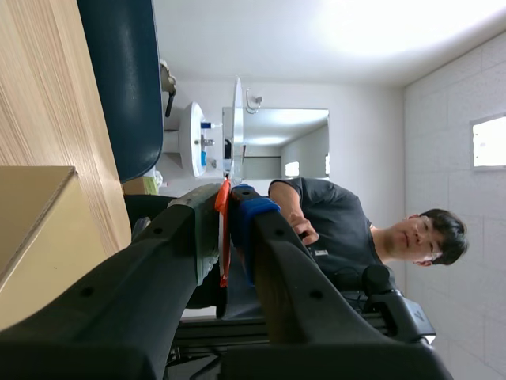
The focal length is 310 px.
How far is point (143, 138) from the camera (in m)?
0.56
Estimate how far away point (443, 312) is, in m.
2.23
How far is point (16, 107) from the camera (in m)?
0.27
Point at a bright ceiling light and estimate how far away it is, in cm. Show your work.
Position in the image: (357, 27)
Opposite edges: (316, 27), (470, 27)
Span in pixels = 470 - 316 = 154 px
Actual span ≈ 84.2 cm
Depth = focal length × actual span / span in pixels = 310 × 84.2 / 154 = 169.5 cm
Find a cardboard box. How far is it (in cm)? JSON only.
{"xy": [50, 237], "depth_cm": 14.3}
